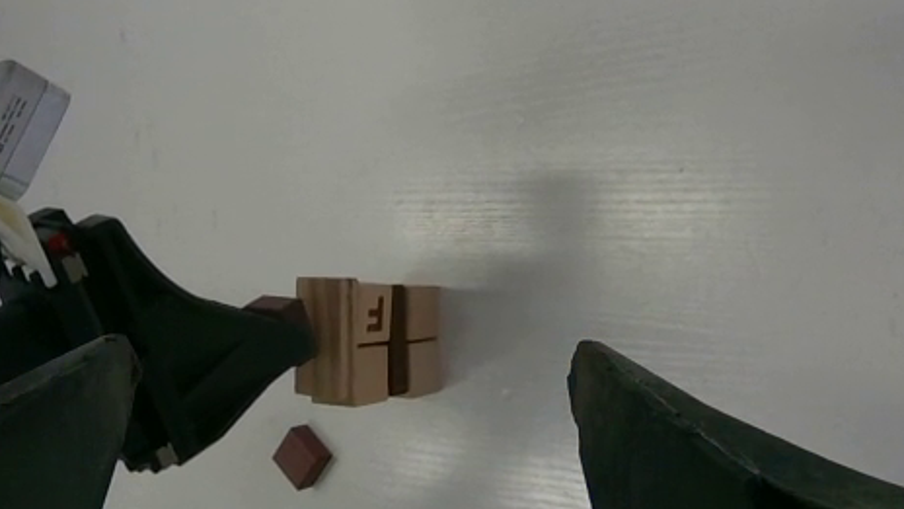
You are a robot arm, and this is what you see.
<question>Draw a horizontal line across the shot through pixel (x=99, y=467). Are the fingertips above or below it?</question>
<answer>In the shot, the fingertips are above pixel (x=99, y=467).</answer>
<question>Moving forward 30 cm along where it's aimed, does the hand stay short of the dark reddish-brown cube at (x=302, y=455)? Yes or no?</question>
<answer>no</answer>
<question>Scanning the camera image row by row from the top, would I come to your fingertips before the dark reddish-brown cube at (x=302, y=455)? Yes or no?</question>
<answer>Yes.</answer>
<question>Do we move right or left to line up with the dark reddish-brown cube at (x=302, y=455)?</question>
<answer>Looks like left.</answer>
